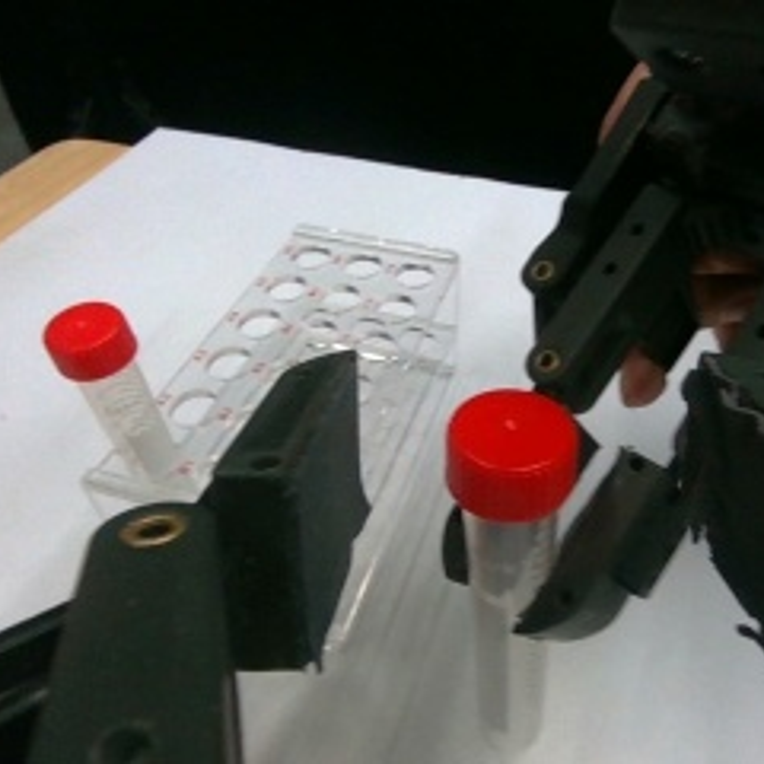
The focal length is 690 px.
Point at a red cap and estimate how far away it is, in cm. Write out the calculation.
Position in the image: (510, 428)
Opposite edges: (512, 389), (512, 520)
Size in pixels = 520 - 389 = 131 px
Physical size ≈ 2.2 cm
Depth = focal length · physical size / size in pixels = 690 · 2.2 / 131 = 11.6 cm
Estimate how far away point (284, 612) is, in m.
0.080
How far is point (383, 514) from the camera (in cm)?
29.5
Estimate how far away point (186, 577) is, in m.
0.064
